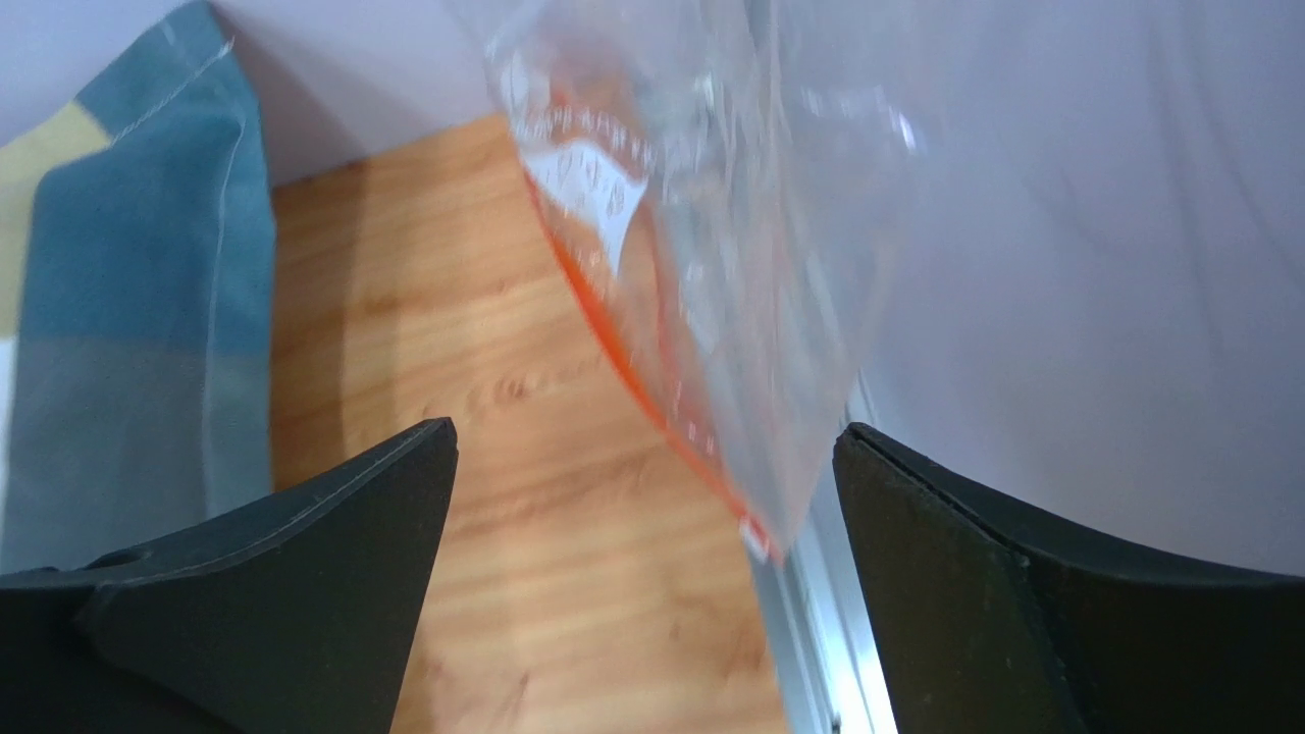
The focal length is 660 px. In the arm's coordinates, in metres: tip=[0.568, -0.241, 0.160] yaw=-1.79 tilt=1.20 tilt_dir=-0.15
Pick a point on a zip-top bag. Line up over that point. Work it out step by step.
Zip-top bag: pixel (735, 260)
Spot straight below the gripper: (707, 505)
Error right in the picture ~ 0.018 m
Error up in the picture ~ 0.108 m
Picture right, in the arm's axes = (cos(yaw), sin(yaw)) = (cos(-1.79), sin(-1.79)) = (-0.217, -0.976)
Picture up, in the arm's axes = (-sin(yaw), cos(yaw)) = (0.976, -0.217)
Move = error right * picture right + error up * picture up = 0.018 * (-0.217, -0.976) + 0.108 * (0.976, -0.217) = (0.102, -0.041) m
New position = tip + move = (0.568, -0.241) + (0.102, -0.041) = (0.670, -0.282) m
Distance to move = sqrt(0.102**2 + (-0.041)**2) = 0.110 m
Lined up already (within 0.02 m)? 0.110 >= 0.02, so no
